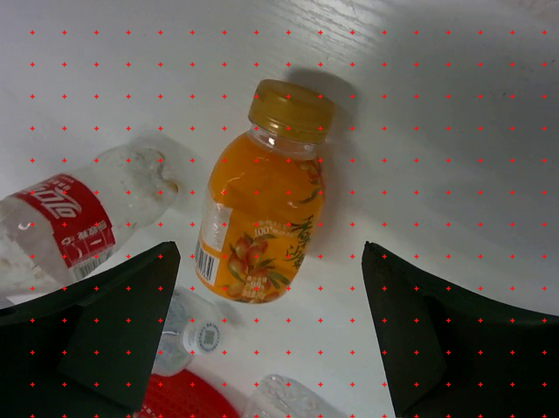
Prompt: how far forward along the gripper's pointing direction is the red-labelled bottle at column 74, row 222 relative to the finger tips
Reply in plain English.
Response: The forward distance from the fingertips along the tool axis to the red-labelled bottle at column 74, row 222 is 0.036 meters.

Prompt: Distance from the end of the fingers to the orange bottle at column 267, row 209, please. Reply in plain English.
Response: The orange bottle at column 267, row 209 sits 0.027 meters from the gripper's fingertips.

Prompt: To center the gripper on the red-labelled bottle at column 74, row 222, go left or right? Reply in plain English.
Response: With respect to the fingers, the red-labelled bottle at column 74, row 222 is located on the left.

